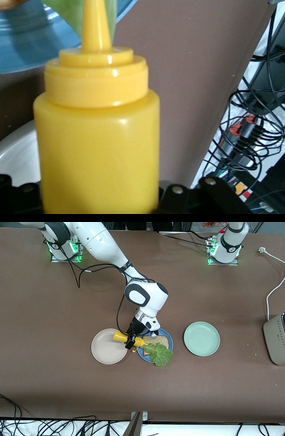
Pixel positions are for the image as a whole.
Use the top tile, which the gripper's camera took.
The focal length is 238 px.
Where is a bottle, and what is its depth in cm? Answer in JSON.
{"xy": [98, 135], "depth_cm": 7.7}
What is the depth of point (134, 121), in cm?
8.0
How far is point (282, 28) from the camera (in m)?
0.447
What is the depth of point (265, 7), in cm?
35.9
